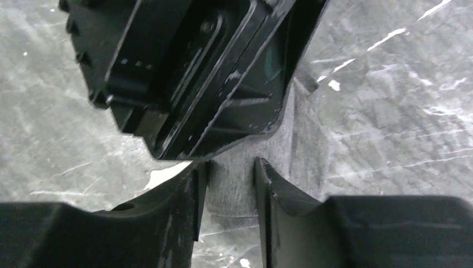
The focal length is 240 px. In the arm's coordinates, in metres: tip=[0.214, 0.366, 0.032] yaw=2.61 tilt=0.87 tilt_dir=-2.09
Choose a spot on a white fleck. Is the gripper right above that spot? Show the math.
White fleck: pixel (399, 30)
Spot straight below the gripper: (233, 159)
Gap right in the image ~ 0.117 m
Gap up in the image ~ 0.091 m
Image right, in the arm's axes = (cos(yaw), sin(yaw)) = (cos(2.61), sin(2.61)) = (-0.862, 0.507)
Image up, in the arm's axes = (-sin(yaw), cos(yaw)) = (-0.507, -0.862)
Move = gap right * image right + gap up * image up = 0.117 * (-0.862, 0.507) + 0.091 * (-0.507, -0.862) = (-0.147, -0.019) m
Target = tip + move = (0.214, 0.366) + (-0.147, -0.019) = (0.067, 0.347) m
Length of the move = sqrt((-0.147)**2 + (-0.019)**2) = 0.148 m
Lined up (within 0.02 m)? 0.148 >= 0.02, so no
